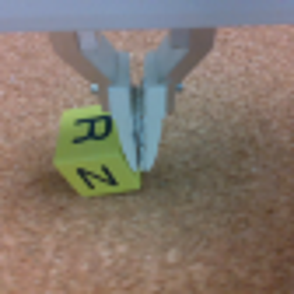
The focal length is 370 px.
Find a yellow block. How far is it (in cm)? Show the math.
Position in the image: (89, 155)
Endpoints: (69, 109), (107, 192)
Size in the image = √((107 − 69)² + (192 − 109)²) = 91 px
Real size ≈ 4.7 cm
Depth = focal length × real size / size in the image = 370 × 4.7 / 91 = 19.1 cm
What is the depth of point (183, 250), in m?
0.182
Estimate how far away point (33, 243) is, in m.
0.189
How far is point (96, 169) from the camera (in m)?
0.186
